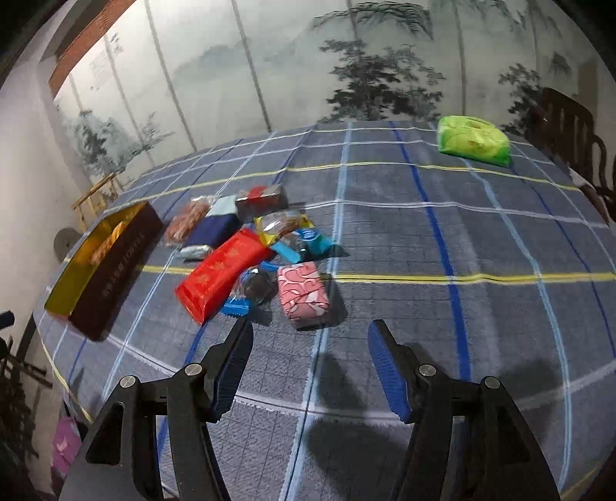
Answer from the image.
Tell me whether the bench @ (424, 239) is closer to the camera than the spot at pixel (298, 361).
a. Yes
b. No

b

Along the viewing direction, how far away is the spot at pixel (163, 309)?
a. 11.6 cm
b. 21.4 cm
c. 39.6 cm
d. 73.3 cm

b

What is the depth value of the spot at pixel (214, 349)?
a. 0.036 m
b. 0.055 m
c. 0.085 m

c

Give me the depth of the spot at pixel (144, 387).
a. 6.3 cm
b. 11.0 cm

a

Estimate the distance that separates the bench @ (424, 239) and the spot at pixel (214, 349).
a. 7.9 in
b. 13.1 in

a

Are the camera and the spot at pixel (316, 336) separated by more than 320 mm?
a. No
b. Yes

a

